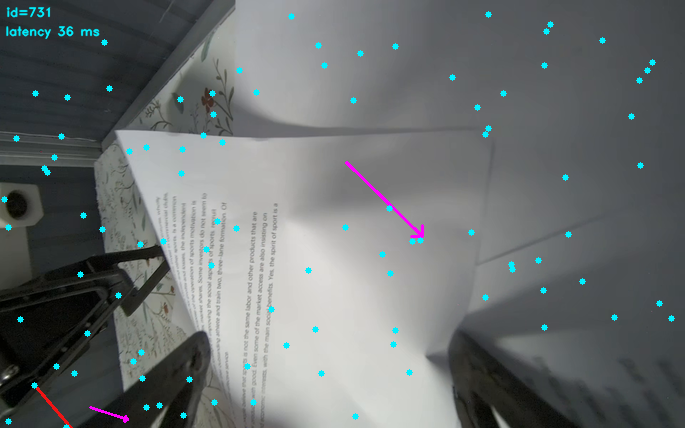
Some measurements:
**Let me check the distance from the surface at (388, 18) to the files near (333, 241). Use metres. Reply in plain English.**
A string stretched from the surface at (388, 18) to the files near (333, 241) would measure 0.094 m.

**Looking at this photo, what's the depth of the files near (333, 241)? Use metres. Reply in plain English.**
From where the picture was taken, the files near (333, 241) are about 0.121 m away.

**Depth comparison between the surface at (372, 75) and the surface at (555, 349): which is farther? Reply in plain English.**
When the surface at (372, 75) and the surface at (555, 349) are compared by camera distance, the farther is the surface at (372, 75).

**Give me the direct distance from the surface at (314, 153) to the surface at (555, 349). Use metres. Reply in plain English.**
The Euclidean distance from the surface at (314, 153) to the surface at (555, 349) measures 0.116 m.

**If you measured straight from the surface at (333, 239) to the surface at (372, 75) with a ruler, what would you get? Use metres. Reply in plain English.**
The surface at (372, 75) lies at a distance from the surface at (333, 239) of about 0.073 m.

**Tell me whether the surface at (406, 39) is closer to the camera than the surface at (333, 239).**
yes

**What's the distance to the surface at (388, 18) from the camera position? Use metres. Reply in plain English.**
The distance between the camera and the surface at (388, 18) comes out to 0.098 m.

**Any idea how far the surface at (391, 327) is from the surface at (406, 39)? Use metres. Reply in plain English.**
The estimated distance from the surface at (406, 39) to the surface at (391, 327) is 0.115 m.

